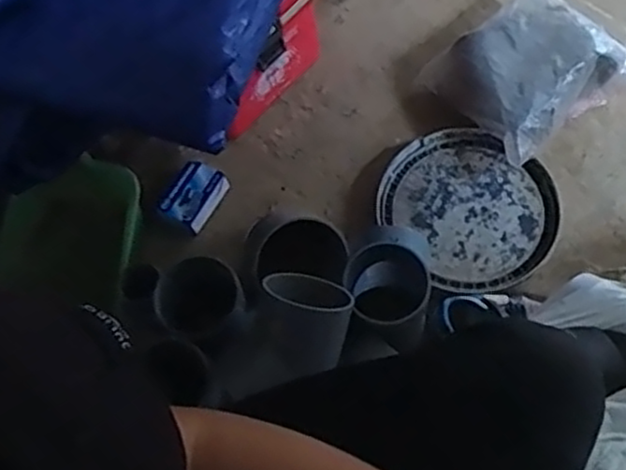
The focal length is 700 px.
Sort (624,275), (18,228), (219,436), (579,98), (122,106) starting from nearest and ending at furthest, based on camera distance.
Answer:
(219,436)
(122,106)
(624,275)
(579,98)
(18,228)

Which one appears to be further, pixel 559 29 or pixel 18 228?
pixel 18 228

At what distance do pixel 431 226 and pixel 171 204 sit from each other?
465mm

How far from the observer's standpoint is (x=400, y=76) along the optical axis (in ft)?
4.49

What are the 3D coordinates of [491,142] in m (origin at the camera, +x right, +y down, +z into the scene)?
(0.319, -0.165, 1.230)

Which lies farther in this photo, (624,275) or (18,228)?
(18,228)

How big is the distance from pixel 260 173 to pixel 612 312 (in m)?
0.68

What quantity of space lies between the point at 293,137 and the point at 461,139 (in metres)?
0.33

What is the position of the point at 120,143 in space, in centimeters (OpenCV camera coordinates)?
(-38.2, -18.1, 141.4)

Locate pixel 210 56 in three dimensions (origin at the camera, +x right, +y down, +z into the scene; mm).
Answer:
(-112, -194, 768)

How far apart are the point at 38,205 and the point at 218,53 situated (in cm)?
74.7

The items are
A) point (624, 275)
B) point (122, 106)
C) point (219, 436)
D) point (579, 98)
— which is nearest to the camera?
point (219, 436)

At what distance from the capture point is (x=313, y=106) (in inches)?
54.43

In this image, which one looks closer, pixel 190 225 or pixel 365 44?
pixel 190 225

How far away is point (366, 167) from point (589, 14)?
1.610ft

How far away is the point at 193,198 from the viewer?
1274 mm

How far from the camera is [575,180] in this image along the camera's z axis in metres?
1.24

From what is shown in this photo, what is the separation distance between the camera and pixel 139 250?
1.29 metres

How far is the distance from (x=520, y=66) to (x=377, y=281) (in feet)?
1.49

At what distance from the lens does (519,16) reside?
4.088ft

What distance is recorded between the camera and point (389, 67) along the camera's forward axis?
1381 mm

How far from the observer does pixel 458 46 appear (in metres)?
1.25

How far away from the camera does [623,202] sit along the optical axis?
3.964 feet
